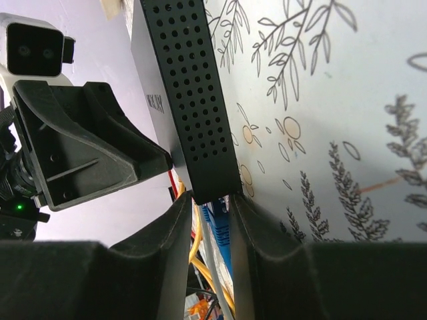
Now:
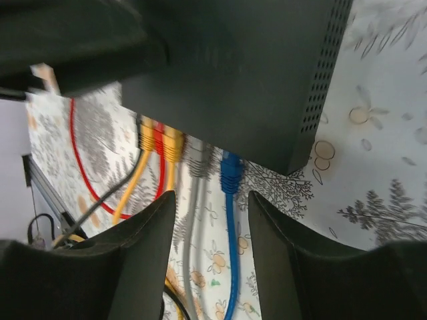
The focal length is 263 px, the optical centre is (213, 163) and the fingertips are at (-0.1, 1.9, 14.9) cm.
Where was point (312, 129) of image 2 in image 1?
[221, 154]
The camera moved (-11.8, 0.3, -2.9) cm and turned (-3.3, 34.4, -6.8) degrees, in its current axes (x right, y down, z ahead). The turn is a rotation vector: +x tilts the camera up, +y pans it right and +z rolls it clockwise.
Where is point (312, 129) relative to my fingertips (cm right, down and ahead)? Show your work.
In image 1: (221, 154)
Lens distortion: small
Without the rotation = (221, 154) rotated by (3.3, -34.4, 6.8) degrees = (47, 126)
Parallax in x = 47 - 312 = -265 px
Pixels from centre = 47 - 213 = -166 px
Depth = (focal length * move right - pixels from centre * move ahead) / parallax = (263 * (-11.8) - (-166) * (-2.9)) / (-265) = (-3103.4 - 481.4) / (-265) = -3584.8 / (-265) = 13.5 cm
Right of the camera = (x - centre x) * depth / focal length = (312 - 213) * 13.5 / 263 = 5.1 cm
Down from the camera = (y - centre y) * depth / focal length = (129 - 163) * 13.5 / 263 = -1.7 cm
From the fingertips = (right, down, depth) - fingertips = (5.1, -1.7, 13.5) - (-0.1, 1.9, 14.9) = (5.2, -3.6, -1.4) cm
Would closing now pinch that exact spot? no
